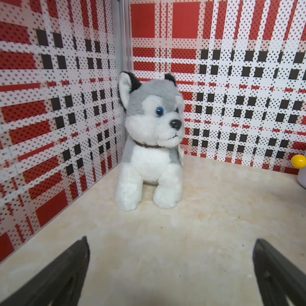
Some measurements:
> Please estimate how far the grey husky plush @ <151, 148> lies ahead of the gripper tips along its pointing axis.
202 millimetres
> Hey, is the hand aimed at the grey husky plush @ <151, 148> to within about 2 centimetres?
no
